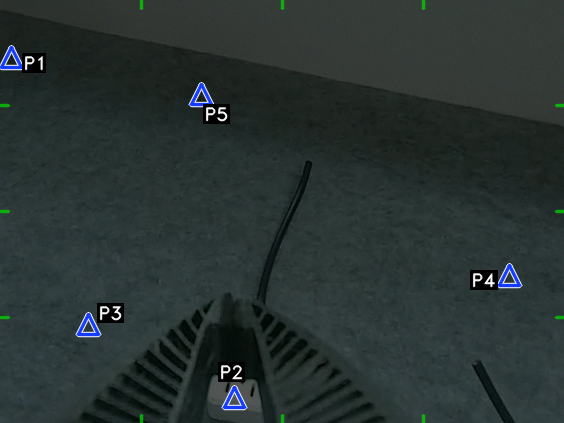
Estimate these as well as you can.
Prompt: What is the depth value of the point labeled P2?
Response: 23.9 centimetres.

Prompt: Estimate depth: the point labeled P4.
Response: 31.2 centimetres.

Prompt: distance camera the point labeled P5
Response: 42.4 centimetres.

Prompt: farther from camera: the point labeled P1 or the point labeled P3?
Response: The point labeled P1.

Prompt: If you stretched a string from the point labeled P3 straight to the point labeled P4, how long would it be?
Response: 24.7 centimetres.

